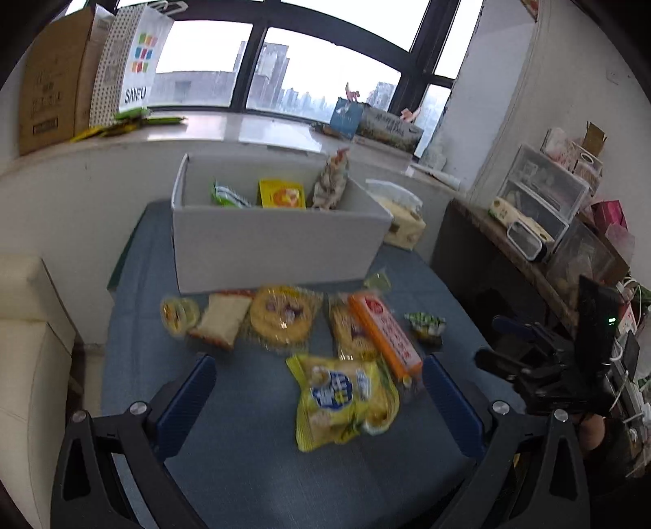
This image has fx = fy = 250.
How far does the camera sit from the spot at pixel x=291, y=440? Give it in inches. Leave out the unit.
7.9
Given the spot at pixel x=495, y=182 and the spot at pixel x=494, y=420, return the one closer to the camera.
spot at pixel x=494, y=420
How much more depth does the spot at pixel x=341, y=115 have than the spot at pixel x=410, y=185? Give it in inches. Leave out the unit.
7.4
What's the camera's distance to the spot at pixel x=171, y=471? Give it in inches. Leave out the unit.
5.5
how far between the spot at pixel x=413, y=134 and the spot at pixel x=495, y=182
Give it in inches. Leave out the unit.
14.8
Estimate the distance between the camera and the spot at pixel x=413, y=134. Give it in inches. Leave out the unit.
32.7
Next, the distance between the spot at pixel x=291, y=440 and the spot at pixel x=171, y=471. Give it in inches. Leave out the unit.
4.7
